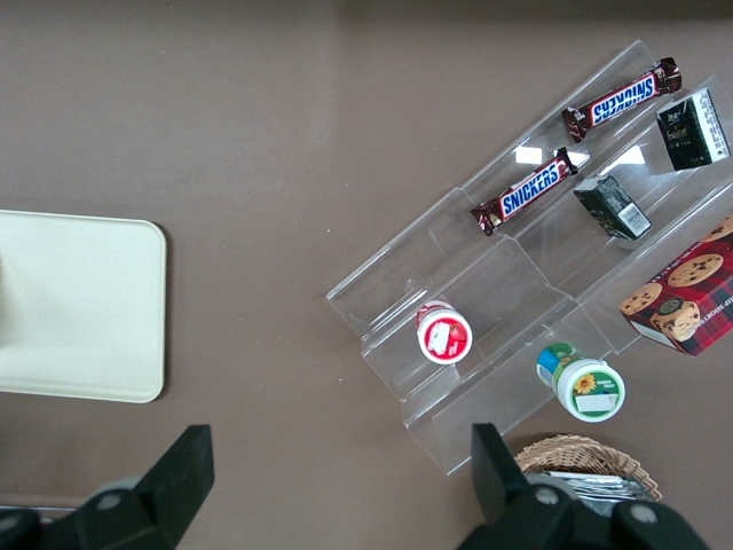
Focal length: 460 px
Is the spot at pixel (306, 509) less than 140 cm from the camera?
yes
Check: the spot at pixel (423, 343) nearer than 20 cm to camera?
no
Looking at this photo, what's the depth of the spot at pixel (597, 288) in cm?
48.2 cm
